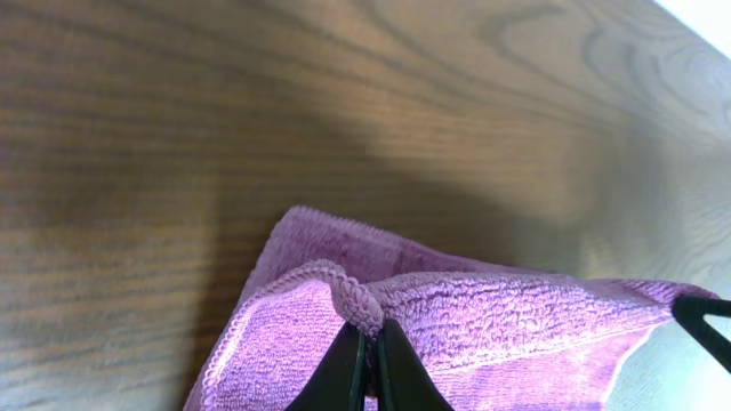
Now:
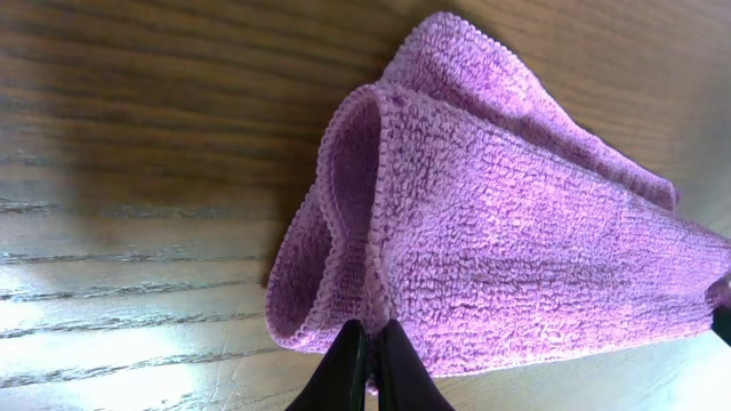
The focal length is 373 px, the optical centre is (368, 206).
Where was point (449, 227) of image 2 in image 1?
hidden
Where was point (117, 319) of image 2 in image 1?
out of view
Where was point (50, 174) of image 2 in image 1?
out of view
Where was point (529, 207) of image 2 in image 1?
hidden
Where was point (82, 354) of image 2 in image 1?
out of view
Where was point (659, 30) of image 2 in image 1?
[505, 162]
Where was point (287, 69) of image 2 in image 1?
[163, 284]
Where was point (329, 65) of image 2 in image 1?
[201, 271]
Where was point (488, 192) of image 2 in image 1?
hidden
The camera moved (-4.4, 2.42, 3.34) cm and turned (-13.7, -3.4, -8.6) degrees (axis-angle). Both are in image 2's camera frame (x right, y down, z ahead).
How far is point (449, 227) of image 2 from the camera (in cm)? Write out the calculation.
In image 1: hidden, so can't triangulate
Depth ≈ 12.9 cm
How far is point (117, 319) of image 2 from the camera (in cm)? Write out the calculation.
In image 1: out of view, so can't triangulate
Depth ≈ 10.1 cm
